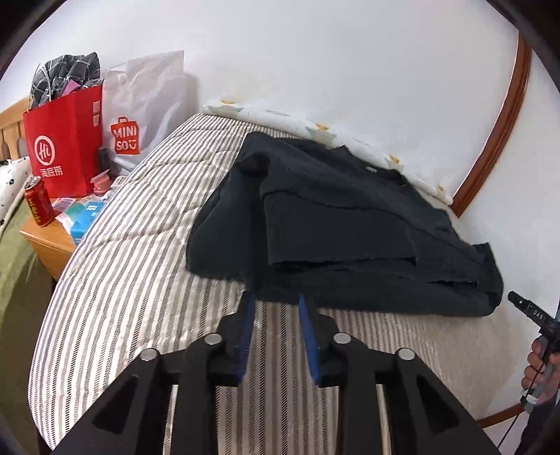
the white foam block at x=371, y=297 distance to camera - can't see any white foam block
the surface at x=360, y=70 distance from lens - 15.4 inches
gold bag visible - no
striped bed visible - yes
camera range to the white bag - 13.2 inches
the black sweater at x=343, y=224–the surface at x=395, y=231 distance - 2.5 inches
